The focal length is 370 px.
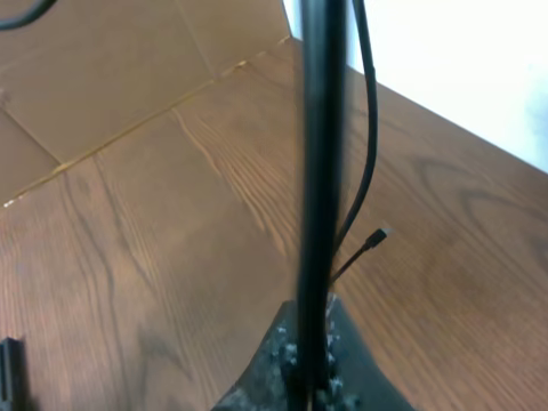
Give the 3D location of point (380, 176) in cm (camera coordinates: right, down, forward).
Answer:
(16.5, -4.5, 55.9)

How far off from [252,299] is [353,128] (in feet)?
1.115

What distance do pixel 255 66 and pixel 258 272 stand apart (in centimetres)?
53.6

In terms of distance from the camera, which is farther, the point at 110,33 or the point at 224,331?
the point at 110,33

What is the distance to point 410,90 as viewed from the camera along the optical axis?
2.070 ft

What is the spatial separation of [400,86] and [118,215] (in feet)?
1.828

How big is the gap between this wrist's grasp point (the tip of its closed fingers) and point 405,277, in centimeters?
39.4

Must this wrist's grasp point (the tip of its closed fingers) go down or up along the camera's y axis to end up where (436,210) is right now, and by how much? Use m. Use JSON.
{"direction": "up", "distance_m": 0.027}

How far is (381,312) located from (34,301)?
54.0 cm

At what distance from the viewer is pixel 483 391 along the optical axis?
1.168 ft

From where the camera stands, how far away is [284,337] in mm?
74

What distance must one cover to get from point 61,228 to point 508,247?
731mm

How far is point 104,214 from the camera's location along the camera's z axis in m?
0.698

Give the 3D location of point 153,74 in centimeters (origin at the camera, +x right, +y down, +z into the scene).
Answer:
(-25.3, -27.7, 80.1)

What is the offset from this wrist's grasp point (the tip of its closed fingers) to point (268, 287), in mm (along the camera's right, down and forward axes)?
(-13, 76, 408)

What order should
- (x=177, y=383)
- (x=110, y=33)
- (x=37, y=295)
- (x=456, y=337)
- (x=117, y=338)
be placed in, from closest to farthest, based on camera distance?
(x=456, y=337)
(x=177, y=383)
(x=117, y=338)
(x=37, y=295)
(x=110, y=33)

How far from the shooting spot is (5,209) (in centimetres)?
79.9

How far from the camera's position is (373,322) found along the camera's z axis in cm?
43.1

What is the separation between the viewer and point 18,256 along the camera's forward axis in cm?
69.5

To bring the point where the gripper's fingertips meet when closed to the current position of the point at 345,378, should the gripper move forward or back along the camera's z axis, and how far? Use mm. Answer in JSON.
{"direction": "back", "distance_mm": 36}

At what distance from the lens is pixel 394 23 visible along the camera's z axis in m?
0.573

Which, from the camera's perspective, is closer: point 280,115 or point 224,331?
point 224,331

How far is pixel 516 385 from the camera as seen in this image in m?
0.350

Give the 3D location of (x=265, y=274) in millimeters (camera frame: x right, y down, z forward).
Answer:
(-10, 96, 516)

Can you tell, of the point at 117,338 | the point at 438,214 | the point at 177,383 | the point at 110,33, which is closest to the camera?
the point at 177,383

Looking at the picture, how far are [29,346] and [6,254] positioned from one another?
230 mm

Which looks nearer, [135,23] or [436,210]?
[436,210]
